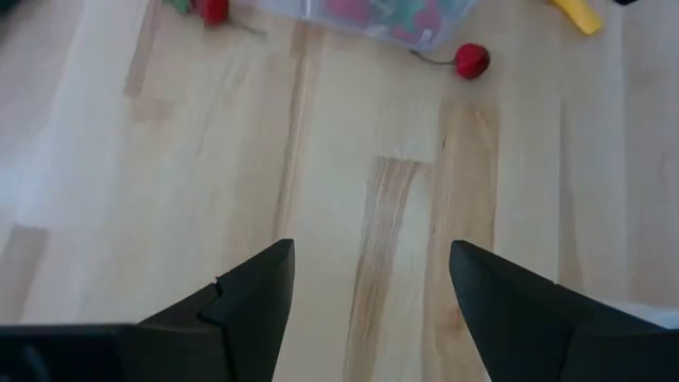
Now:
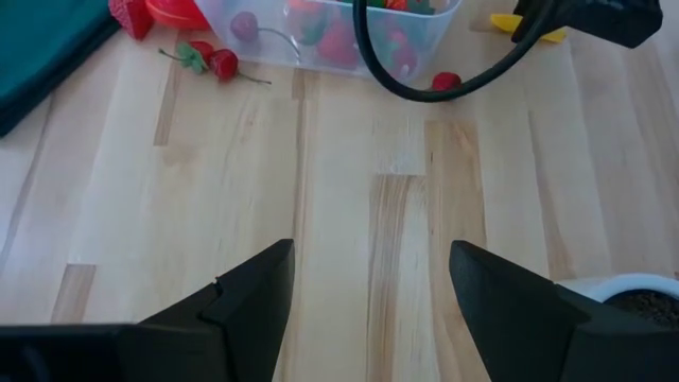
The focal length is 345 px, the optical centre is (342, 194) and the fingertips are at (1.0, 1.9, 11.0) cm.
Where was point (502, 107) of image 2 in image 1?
[531, 91]
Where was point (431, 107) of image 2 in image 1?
[451, 84]
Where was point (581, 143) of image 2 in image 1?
[615, 142]
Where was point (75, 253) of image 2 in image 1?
[24, 215]
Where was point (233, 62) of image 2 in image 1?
[224, 4]
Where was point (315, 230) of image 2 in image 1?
[302, 215]
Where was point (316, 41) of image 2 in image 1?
out of view
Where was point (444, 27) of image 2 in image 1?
out of view
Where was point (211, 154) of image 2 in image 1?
[190, 113]
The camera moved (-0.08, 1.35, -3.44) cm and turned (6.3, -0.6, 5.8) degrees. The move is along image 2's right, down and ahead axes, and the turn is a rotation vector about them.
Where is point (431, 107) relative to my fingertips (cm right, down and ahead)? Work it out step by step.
Match in image 1: (451, 84)
Lens distortion: small
Corrected for the turn = (451, 84) rotated by (-6.3, 0.6, -5.8) degrees = (442, 114)
Disparity in x = 442 - 431 = 11 px
Pixels from centre = 442 - 342 = 100 px
Depth = (focal length * move right - pixels from centre * move ahead) / disparity = (345 * (-0.08) - 100 * (-3.44)) / 11 = (-27.6 - (-344)) / 11 = 316.4 / 11 = 28.8 cm
Right of the camera = (x - centre x) * depth / focal length = (431 - 342) * 28.8 / 345 = 7.4 cm
Down from the camera = (y - centre y) * depth / focal length = (107 - 194) * 28.8 / 345 = -7.3 cm
Offset = (right, down, depth) - fingertips = (7.4, -7.3, 28.8) - (1.0, 1.9, 11.0) = (6.4, -9.2, 17.8) cm
Is that point where the fingertips would close? no
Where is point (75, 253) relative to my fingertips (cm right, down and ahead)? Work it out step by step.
Match in image 1: (24, 215)
Lens distortion: small
Corrected for the turn = (24, 215) rotated by (-6.3, 0.6, -5.8) degrees = (31, 285)
Disparity in x = 31 - 75 = -44 px
Pixels from centre = 31 - 342 = -311 px
Depth = (focal length * move right - pixels from centre * move ahead) / disparity = (345 * (-0.08) - (-311) * (-3.44)) / (-44) = (-27.6 - 1069.84) / (-44) = -1097.44 / (-44) = 24.9 cm
Right of the camera ≈ -19.5 cm
Down from the camera ≈ 4.3 cm
Offset = (right, down, depth) - fingertips = (-19.5, 4.3, 24.9) - (1.0, 1.9, 11.0) = (-20.5, 2.4, 13.9) cm
Is that point where the fingertips would close? no
